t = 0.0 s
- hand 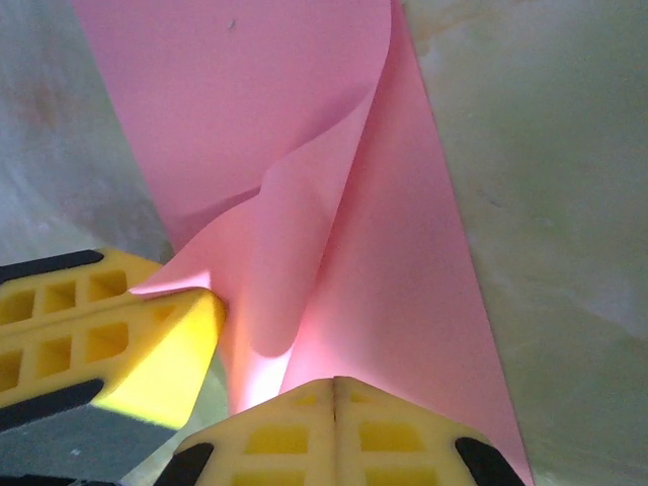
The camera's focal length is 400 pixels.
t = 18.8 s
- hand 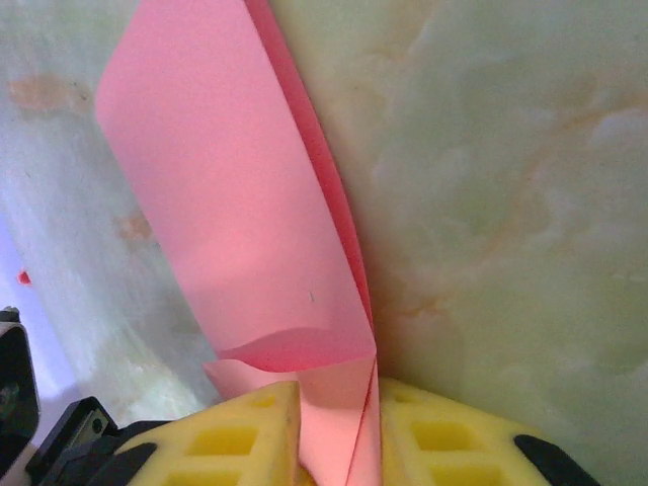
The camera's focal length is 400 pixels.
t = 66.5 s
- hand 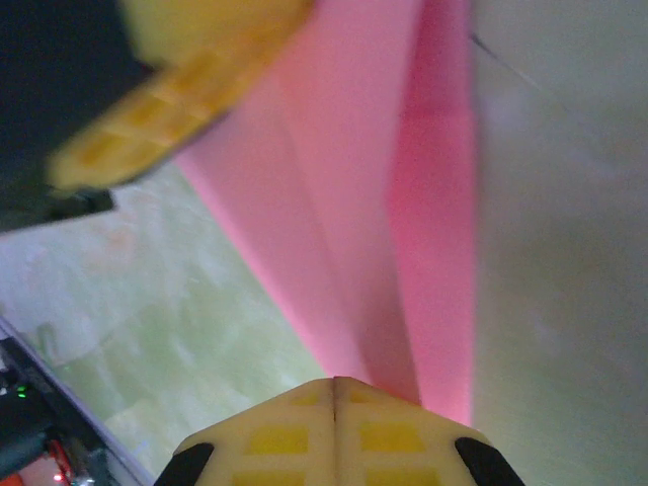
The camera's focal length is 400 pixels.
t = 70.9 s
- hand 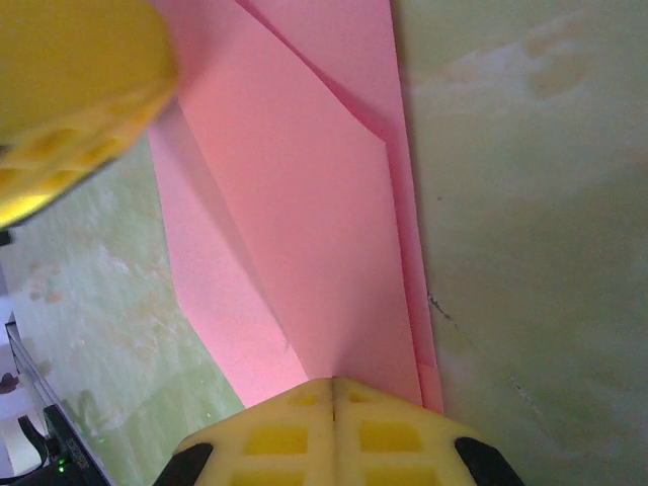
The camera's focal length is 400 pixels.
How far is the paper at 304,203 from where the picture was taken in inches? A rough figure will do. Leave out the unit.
3
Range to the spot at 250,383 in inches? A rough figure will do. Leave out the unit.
5
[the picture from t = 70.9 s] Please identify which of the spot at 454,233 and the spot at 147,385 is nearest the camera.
spot at 454,233
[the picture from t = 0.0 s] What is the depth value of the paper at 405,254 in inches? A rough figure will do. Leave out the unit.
3
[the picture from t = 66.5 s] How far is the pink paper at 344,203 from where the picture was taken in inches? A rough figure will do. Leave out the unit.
4
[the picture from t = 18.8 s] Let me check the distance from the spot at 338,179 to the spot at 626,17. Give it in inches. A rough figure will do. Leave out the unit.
2
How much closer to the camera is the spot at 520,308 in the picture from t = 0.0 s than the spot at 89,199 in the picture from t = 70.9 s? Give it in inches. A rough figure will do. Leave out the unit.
5
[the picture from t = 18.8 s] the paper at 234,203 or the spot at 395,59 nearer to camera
spot at 395,59
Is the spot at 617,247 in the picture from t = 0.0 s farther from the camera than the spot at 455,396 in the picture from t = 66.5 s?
No.
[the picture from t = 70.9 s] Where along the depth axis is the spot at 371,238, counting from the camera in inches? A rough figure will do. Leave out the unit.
3
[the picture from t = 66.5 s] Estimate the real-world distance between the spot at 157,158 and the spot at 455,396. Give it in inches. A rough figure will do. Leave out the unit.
4
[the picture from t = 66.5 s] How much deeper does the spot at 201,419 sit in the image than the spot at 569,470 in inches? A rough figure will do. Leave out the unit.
4
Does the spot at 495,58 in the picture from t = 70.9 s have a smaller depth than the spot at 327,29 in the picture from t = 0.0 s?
Yes.
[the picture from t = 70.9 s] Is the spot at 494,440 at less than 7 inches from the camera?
Yes.
